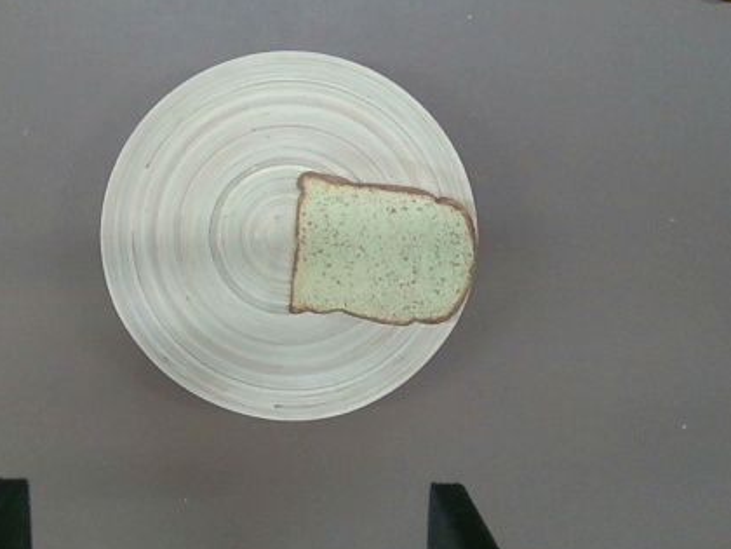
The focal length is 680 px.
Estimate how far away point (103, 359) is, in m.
0.598
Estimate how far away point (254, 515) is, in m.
0.628
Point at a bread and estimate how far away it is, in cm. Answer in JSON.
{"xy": [383, 255], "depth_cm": 53.0}
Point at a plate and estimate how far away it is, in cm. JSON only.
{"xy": [197, 223], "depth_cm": 55.7}
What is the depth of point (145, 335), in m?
0.557
